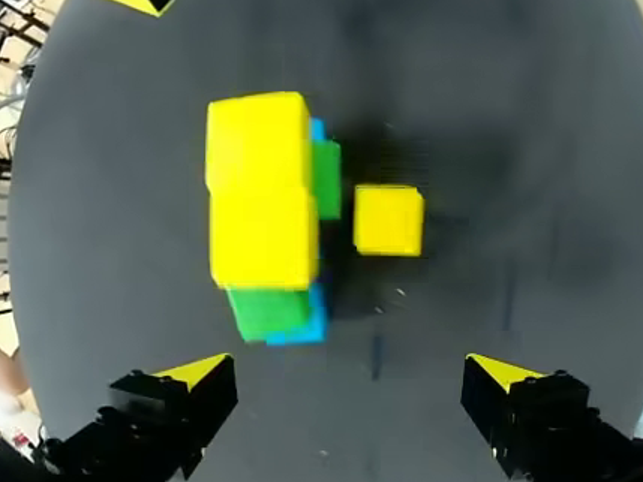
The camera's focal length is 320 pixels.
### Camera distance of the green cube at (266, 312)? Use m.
0.12 m.

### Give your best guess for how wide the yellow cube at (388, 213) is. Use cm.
3 cm.

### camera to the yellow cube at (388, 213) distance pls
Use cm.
15 cm.

